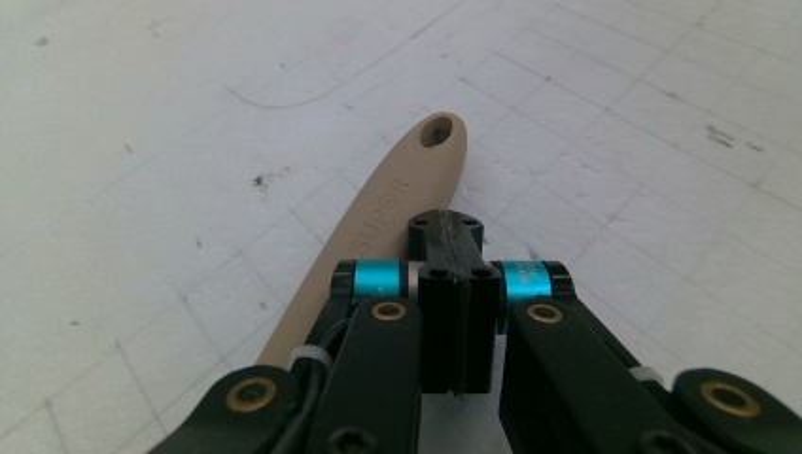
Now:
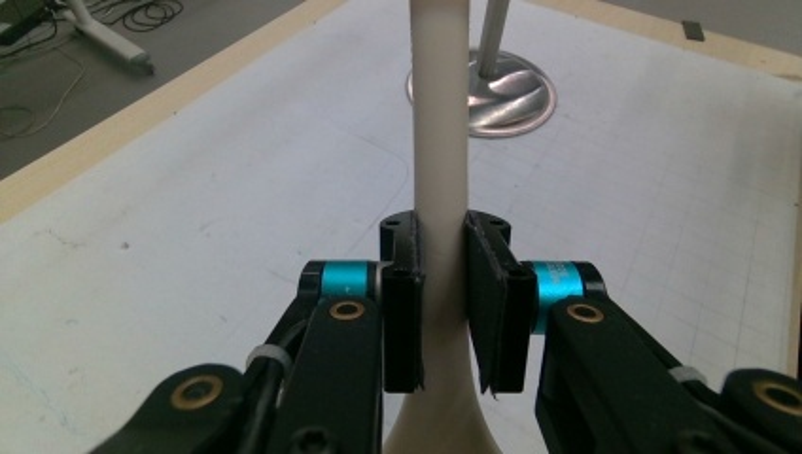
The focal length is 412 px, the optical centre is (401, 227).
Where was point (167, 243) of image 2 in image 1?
[98, 42]
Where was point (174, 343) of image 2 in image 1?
[45, 177]
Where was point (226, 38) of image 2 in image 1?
out of view
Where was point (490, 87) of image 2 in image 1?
out of view
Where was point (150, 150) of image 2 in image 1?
out of view
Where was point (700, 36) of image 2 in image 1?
out of view
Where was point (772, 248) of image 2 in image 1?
out of view
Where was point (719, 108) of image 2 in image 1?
out of view
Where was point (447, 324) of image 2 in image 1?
moved
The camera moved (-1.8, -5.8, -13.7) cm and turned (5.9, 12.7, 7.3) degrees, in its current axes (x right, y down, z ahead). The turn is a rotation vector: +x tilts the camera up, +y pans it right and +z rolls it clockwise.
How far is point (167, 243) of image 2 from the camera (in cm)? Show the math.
In image 1: (98, 42)
Lens distortion: small
With the camera's turn undone = (98, 42) rotated by (-5.9, -12.7, -7.3) degrees = (-80, 108)
Disparity in x = -80 − 167 = -247 px
Pixels from centre = -80 − 401 = -481 px
Depth = (focal length × move right − pixels from centre × move ahead) / disparity = (412 × (-1.8) − (-481) × (-13.7)) / (-247) = (-741.6 − 6589.7) / (-247) = -7331.3 / (-247) = 29.7 cm
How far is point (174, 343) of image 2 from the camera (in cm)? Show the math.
In image 1: (45, 177)
Lens distortion: small
With the camera's turn undone = (45, 177) rotated by (-5.9, -12.7, -7.3) degrees = (-157, 277)
Disparity in x = -157 − 174 = -331 px
Pixels from centre = -157 − 401 = -558 px
Depth = (focal length × move right − pixels from centre × move ahead) / disparity = (412 × (-1.8) − (-558) × (-13.7)) / (-331) = (-741.6 − 7644.6) / (-331) = -8386.2 / (-331) = 25.3 cm
